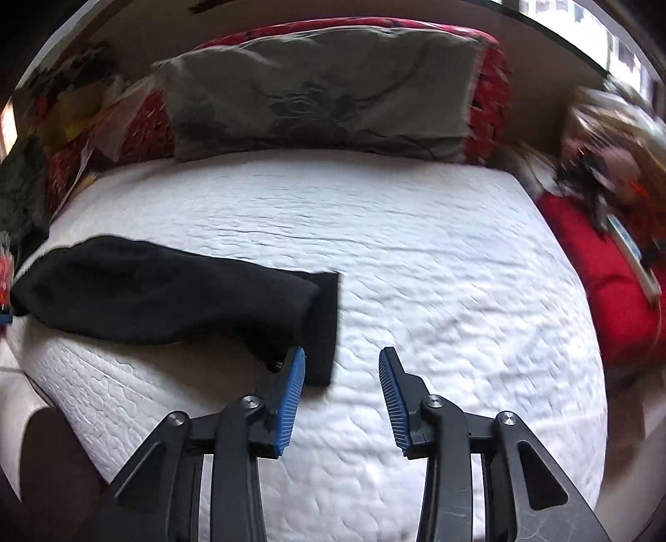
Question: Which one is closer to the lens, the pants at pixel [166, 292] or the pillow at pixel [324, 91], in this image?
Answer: pants

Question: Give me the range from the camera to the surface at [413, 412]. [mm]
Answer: 74

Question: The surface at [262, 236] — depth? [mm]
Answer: 262

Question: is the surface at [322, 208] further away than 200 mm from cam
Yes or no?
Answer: yes

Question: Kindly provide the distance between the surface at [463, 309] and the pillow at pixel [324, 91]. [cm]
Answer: 39.7

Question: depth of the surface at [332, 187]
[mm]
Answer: 324

